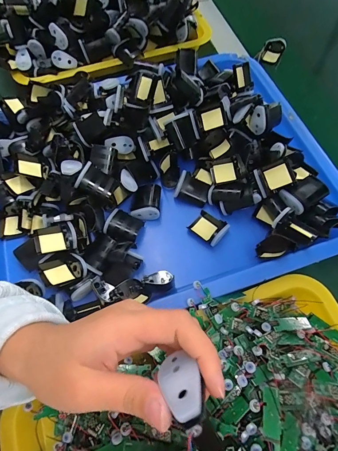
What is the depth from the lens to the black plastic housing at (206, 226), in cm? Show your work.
Edge pixels: (196, 218), (222, 237)
Real size parallel to the image plane: about 3.9 cm
Size in pixels = sqrt((222 - 196)^2 + (237 - 218)^2) = 32 px
Focal length: about 280 px
Depth = focal length * real size / size in pixels = 280 * 3.9 / 32 = 34.1 cm
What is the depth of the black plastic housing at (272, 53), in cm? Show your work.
Edge pixels: (280, 37), (265, 64)
Real size parallel to the image plane: about 5.5 cm
Size in pixels = sqrt((280 - 265)^2 + (64 - 37)^2) = 31 px
Depth = focal length * real size / size in pixels = 280 * 5.5 / 31 = 49.7 cm
